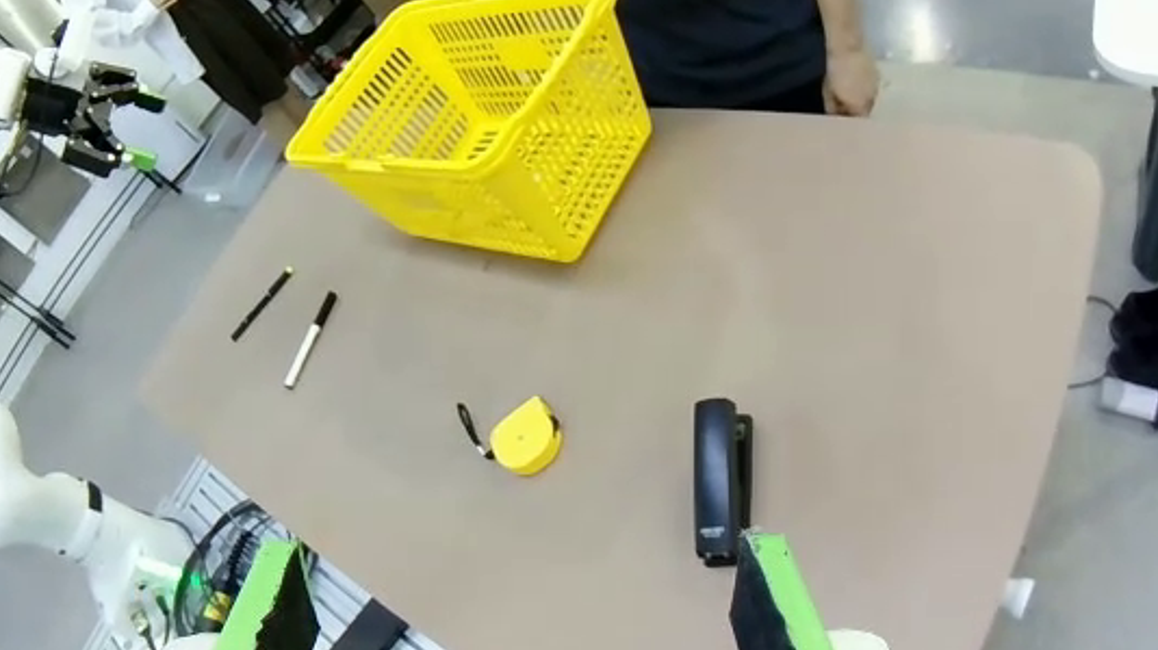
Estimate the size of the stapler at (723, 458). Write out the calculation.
Actual size ≈ 12.0 cm
Opposite edges: (723, 399), (723, 566)
Apparent size = 566 - 399 = 167 px
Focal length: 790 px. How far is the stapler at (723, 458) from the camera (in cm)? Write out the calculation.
Depth = focal length × actual size / apparent size = 790 × 12.0 / 167 = 56.8 cm
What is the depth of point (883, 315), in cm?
57.1
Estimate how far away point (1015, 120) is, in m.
1.625
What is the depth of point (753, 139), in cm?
74.9
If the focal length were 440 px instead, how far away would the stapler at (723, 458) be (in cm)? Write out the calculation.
Depth = focal length × actual size / apparent size = 440 × 12.0 / 167 = 31.6 cm
